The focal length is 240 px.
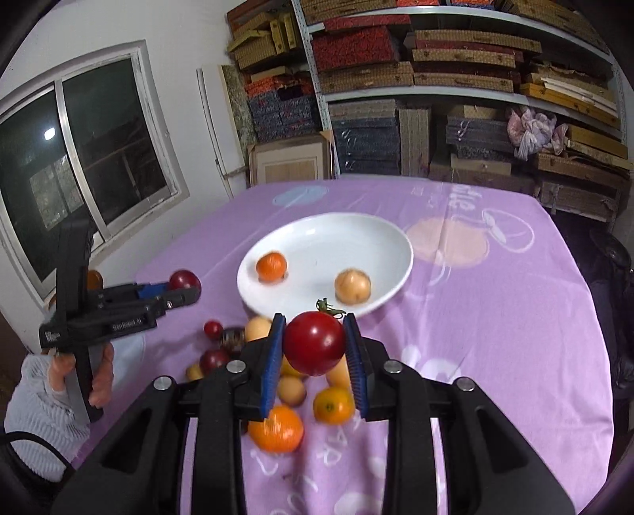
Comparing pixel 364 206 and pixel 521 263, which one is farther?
pixel 364 206

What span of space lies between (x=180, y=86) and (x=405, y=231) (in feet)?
5.246

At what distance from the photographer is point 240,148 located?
5.234ft

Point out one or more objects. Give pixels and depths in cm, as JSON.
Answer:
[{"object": "plate", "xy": [357, 234], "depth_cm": 42.3}, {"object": "red tomato", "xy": [314, 343], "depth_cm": 10.4}, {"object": "big mandarin", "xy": [276, 429], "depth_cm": 16.4}]

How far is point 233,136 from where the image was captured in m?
1.513

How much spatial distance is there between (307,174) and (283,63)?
94.3 centimetres

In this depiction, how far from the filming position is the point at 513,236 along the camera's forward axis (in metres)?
0.345

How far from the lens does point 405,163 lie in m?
1.252

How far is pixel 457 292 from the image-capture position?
0.937ft

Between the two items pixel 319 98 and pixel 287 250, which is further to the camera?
pixel 319 98

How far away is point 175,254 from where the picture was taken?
552 mm

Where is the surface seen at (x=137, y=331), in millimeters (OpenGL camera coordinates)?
(-146, -59, -157)

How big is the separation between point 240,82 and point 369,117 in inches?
39.71

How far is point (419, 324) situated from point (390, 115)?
1262 mm

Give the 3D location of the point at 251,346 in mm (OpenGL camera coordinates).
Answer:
(-25, -35, -93)

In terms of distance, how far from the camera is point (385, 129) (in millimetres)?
1176

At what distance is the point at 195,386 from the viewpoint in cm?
6.4

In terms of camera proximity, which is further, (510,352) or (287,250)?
(287,250)
